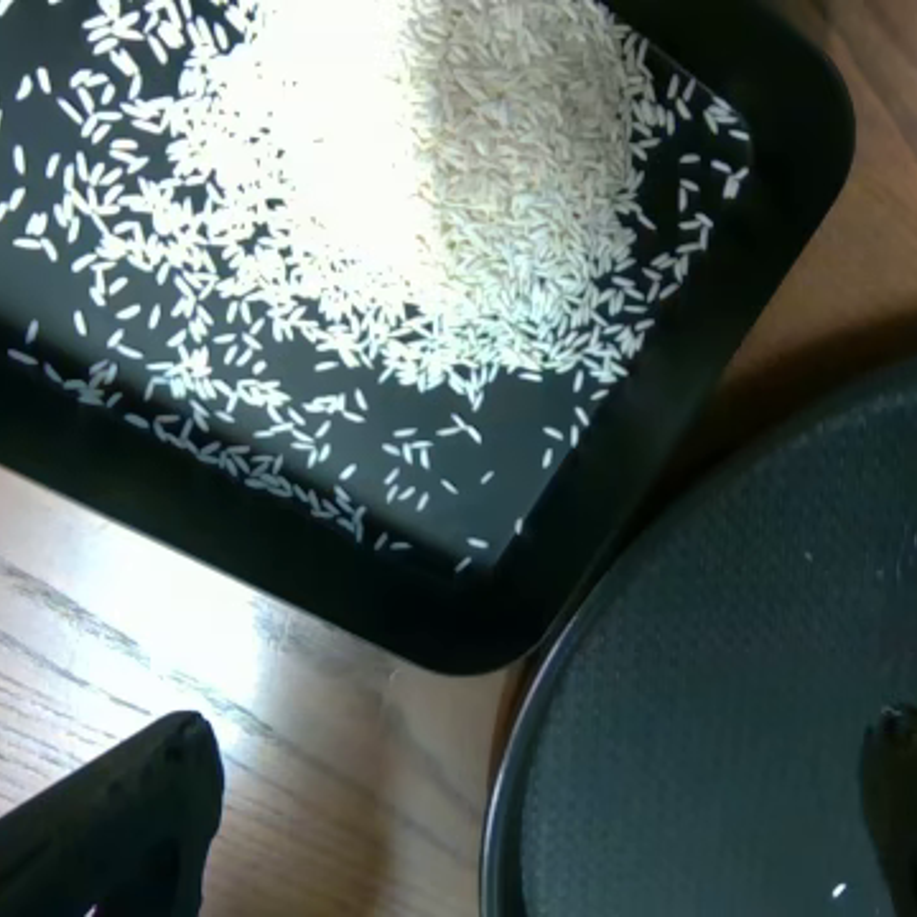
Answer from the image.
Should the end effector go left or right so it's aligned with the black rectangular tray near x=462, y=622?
left
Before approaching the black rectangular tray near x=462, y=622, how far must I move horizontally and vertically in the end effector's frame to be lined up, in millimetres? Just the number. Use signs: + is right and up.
-24, -81
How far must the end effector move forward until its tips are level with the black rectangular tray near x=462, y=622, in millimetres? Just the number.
131
